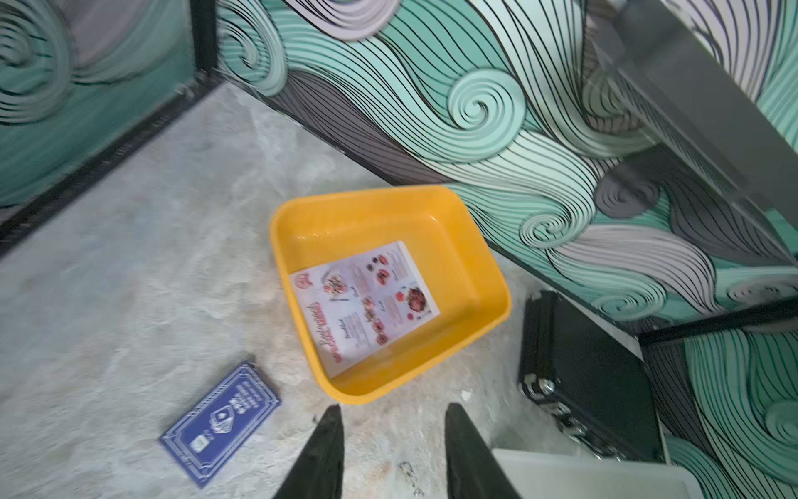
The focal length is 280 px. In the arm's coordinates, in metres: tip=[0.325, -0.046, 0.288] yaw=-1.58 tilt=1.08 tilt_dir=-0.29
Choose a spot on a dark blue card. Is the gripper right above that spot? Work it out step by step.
Dark blue card: at (209, 433)
Where the gripper would land: (276, 428)
Error right in the picture ≈ -0.064 m
Error up in the picture ≈ -0.005 m
Picture right, in the arm's axes = (cos(yaw), sin(yaw)) = (cos(-1.58), sin(-1.58)) = (-0.009, -1.000)
Picture up, in the arm's axes = (-sin(yaw), cos(yaw)) = (1.000, -0.009)
Move = error right × picture right + error up × picture up = -0.064 × (-0.009, -1.000) + (-0.005) × (1.000, -0.009) = (-0.004, 0.064) m
New position = tip + move = (0.325, -0.046) + (-0.004, 0.064) = (0.321, 0.018) m
Distance to move = √((-0.004)² + 0.064²) = 0.064 m
Lined up (within 0.02 m)? 0.064 ≥ 0.02, so no
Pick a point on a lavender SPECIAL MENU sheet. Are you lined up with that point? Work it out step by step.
Lavender SPECIAL MENU sheet: at (364, 298)
Where the gripper would land: (276, 428)
Error right in the picture ≈ 0.095 m
Error up in the picture ≈ 0.161 m
Picture right, in the arm's axes = (cos(yaw), sin(yaw)) = (cos(-1.58), sin(-1.58)) = (-0.009, -1.000)
Picture up, in the arm's axes = (-sin(yaw), cos(yaw)) = (1.000, -0.009)
Move = error right × picture right + error up × picture up = 0.095 × (-0.009, -1.000) + 0.161 × (1.000, -0.009) = (0.160, -0.096) m
New position = tip + move = (0.325, -0.046) + (0.160, -0.096) = (0.485, -0.142) m
Distance to move = √(0.160² + (-0.096)²) = 0.187 m
Lined up (within 0.02 m)? 0.187 ≥ 0.02, so no
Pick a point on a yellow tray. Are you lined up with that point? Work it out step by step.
Yellow tray: at (328, 227)
Where the gripper would land: (276, 428)
Error right in the picture ≈ 0.025 m
Error up in the picture ≈ 0.256 m
Picture right, in the arm's axes = (cos(yaw), sin(yaw)) = (cos(-1.58), sin(-1.58)) = (-0.009, -1.000)
Picture up, in the arm's axes = (-sin(yaw), cos(yaw)) = (1.000, -0.009)
Move = error right × picture right + error up × picture up = 0.025 × (-0.009, -1.000) + 0.256 × (1.000, -0.009) = (0.256, -0.027) m
New position = tip + move = (0.325, -0.046) + (0.256, -0.027) = (0.581, -0.073) m
Distance to move = √(0.256² + (-0.027)²) = 0.257 m
Lined up (within 0.02 m)? 0.257 ≥ 0.02, so no
